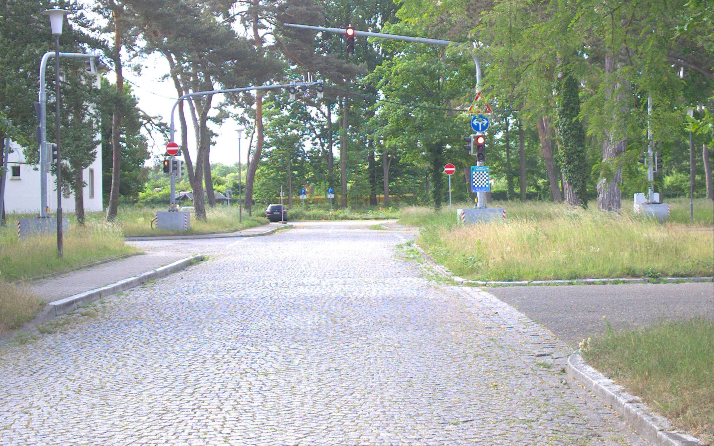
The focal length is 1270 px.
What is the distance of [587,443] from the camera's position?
8.27 m

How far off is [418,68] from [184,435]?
61.7 meters

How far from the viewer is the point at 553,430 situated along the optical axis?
865 cm

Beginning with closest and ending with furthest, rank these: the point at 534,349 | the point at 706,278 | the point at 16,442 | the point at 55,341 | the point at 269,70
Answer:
the point at 16,442 < the point at 534,349 < the point at 55,341 < the point at 706,278 < the point at 269,70

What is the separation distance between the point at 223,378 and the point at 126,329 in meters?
4.89

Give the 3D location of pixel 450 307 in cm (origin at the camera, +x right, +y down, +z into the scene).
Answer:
(134, 124, 1786)

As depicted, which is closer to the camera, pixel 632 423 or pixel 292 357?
pixel 632 423

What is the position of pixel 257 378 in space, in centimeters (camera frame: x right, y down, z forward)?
(-82, 134, 1078)

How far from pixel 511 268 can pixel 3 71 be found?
36.8 meters

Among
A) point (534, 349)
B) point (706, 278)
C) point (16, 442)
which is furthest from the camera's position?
point (706, 278)

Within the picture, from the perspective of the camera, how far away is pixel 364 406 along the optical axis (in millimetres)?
9408

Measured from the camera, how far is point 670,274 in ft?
73.6

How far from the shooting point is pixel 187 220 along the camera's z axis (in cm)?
5852

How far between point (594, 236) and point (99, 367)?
15732 millimetres

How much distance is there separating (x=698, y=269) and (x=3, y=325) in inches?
507

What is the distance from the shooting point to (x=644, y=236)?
80.8ft

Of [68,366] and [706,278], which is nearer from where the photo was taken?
[68,366]

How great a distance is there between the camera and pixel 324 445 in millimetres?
7988

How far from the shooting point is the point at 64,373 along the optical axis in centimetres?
1174

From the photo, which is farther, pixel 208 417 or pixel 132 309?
pixel 132 309

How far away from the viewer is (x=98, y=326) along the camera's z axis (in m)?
15.9

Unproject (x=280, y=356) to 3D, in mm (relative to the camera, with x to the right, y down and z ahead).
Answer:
(-710, 1320, 12278)

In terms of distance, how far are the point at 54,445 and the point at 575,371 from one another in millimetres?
5314
